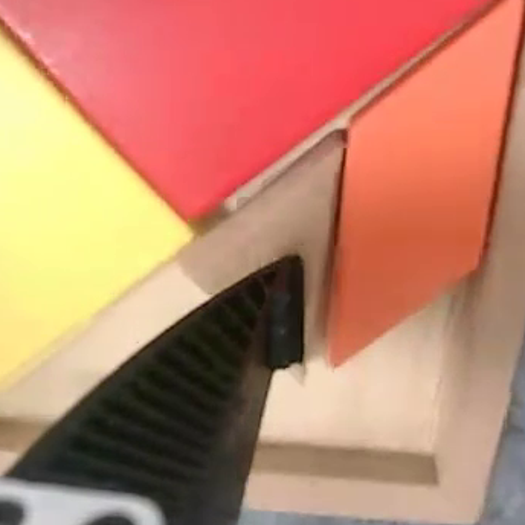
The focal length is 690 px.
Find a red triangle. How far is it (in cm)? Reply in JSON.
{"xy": [214, 52], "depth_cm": 11.3}
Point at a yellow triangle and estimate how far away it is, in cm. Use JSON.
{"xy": [0, 190], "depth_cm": 11.8}
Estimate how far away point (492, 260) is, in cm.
12.4
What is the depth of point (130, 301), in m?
0.134
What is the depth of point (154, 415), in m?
0.088
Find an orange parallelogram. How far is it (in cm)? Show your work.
Location: (418, 180)
Endpoints: (344, 163), (496, 189)
Size in pixels = √((496 − 344)² + (189 − 163)²) = 154 px
True size ≈ 2.7 cm
Depth = focal length × true size ÷ size in pixels = 690 × 2.7 ÷ 154 = 12.1 cm
